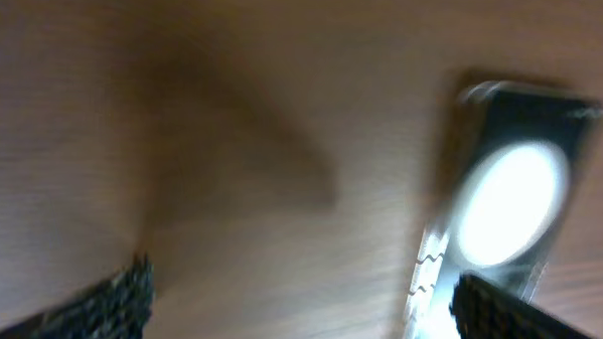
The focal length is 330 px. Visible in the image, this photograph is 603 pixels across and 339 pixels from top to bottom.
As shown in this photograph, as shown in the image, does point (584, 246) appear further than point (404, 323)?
Yes

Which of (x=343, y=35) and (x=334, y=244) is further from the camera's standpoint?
(x=334, y=244)

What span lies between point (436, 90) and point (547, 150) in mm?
61

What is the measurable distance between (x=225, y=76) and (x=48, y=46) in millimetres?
40

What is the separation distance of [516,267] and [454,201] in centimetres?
5.7

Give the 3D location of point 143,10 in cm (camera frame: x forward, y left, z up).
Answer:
(7.9, 3.8, 3.8)

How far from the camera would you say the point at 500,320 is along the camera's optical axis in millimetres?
76

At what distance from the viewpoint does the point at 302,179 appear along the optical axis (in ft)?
0.35

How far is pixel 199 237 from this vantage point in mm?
101

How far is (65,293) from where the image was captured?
9.3 centimetres

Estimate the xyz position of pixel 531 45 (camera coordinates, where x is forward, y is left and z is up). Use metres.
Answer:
(0.120, -0.086, 0.046)

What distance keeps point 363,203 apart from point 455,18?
6.9 cm

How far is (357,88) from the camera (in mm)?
103

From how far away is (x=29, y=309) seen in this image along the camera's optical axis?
91 mm

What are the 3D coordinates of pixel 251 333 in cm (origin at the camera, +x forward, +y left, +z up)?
(11.8, 1.8, -6.0)

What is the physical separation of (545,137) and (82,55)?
159 millimetres

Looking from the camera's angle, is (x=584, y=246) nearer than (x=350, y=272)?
No

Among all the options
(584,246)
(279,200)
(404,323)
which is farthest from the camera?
(584,246)

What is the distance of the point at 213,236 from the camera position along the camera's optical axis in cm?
10.2

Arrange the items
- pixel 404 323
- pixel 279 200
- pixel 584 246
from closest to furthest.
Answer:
pixel 279 200 → pixel 404 323 → pixel 584 246

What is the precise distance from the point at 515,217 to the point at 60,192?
164 mm

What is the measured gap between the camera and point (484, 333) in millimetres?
83

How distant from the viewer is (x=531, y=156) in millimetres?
129
